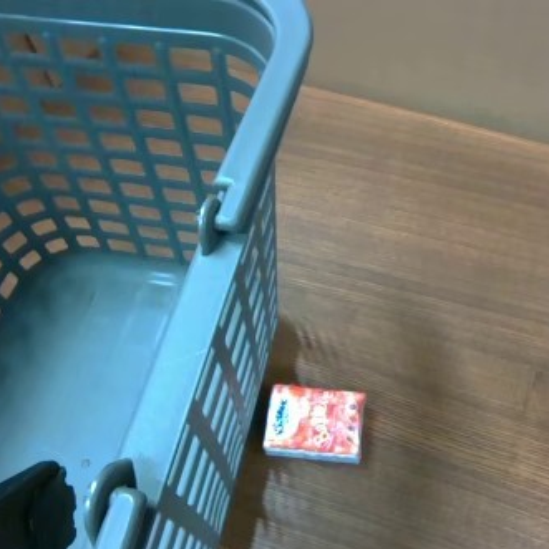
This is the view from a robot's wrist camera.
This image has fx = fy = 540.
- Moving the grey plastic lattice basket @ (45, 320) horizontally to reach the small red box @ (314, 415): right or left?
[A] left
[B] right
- B
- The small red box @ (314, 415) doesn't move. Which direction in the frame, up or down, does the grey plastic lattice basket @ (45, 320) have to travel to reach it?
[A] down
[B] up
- A
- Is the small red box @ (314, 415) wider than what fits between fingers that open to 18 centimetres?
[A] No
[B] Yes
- A
